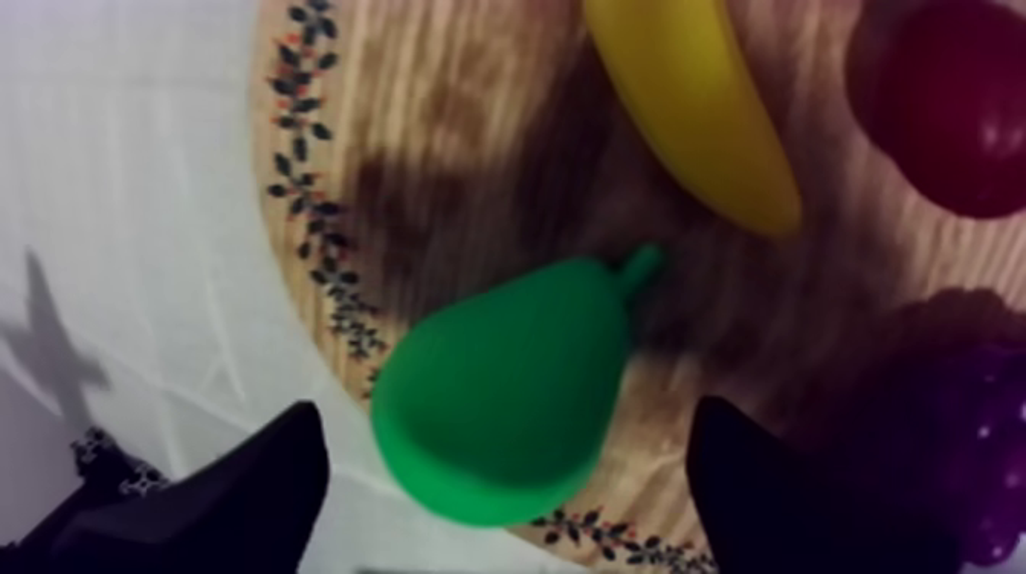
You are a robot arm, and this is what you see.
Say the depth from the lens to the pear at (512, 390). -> 13.9 cm
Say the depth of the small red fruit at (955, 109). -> 9.0 cm
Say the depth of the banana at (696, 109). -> 11.5 cm
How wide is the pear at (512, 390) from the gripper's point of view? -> 5.9 cm
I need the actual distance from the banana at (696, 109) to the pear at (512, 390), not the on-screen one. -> 7.6 cm
